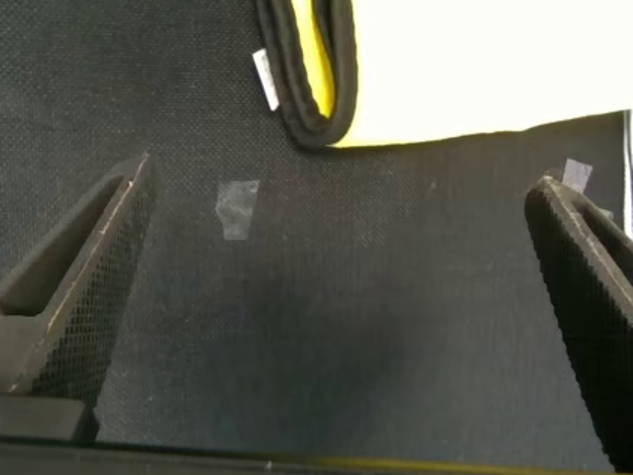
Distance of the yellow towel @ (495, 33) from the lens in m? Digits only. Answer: 0.217
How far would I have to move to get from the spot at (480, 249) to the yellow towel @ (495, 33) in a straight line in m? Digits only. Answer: 0.112
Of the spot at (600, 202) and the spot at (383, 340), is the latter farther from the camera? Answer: no
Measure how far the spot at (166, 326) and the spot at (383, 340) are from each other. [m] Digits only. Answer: 0.110
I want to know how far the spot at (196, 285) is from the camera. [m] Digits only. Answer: 0.208
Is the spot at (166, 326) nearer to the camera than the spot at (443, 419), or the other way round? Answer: spot at (166, 326)
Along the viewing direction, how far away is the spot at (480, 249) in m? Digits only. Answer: 0.273
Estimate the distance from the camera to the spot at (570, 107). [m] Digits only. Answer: 0.244
